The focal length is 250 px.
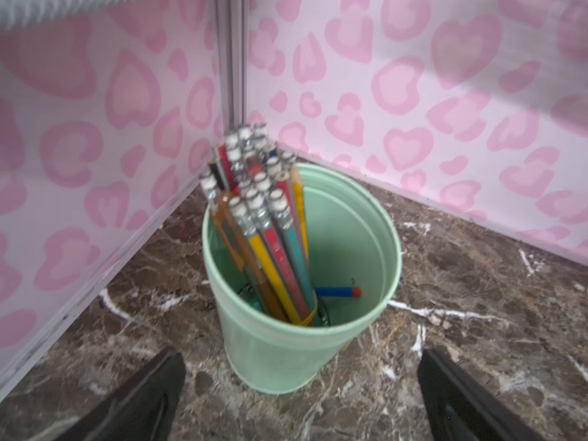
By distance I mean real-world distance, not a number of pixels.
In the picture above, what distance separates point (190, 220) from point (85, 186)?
10.5 centimetres

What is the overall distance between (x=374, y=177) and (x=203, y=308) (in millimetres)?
322

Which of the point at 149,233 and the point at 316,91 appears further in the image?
the point at 316,91

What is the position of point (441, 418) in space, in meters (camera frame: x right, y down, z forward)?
(0.050, 0.062, 0.083)

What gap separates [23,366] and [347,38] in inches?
18.05

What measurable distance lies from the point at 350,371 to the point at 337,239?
13.1 centimetres

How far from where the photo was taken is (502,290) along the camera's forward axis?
0.32m

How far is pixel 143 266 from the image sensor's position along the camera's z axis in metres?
0.27

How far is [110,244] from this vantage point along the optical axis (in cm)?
30.6

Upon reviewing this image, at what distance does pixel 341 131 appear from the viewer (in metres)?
0.39

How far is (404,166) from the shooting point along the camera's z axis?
39.6cm

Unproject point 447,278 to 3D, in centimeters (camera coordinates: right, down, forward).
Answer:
(19.9, 7.1, 31.8)

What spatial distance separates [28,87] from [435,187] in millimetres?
481

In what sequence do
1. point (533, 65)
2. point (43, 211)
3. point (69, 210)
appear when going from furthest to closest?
point (533, 65) > point (69, 210) > point (43, 211)

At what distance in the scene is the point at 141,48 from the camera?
0.26 metres

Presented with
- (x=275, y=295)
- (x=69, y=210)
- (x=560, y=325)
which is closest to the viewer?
(x=275, y=295)

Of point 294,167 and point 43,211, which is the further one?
point 43,211

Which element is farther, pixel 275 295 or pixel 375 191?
pixel 375 191

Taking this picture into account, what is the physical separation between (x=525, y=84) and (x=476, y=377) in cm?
31.7

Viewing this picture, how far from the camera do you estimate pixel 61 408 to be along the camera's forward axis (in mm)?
196

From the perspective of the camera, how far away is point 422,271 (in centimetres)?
31.9

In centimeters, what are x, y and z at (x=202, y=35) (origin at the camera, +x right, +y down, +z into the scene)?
(-11.9, -22.6, 32.6)

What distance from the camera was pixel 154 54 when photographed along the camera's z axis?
27.6 cm
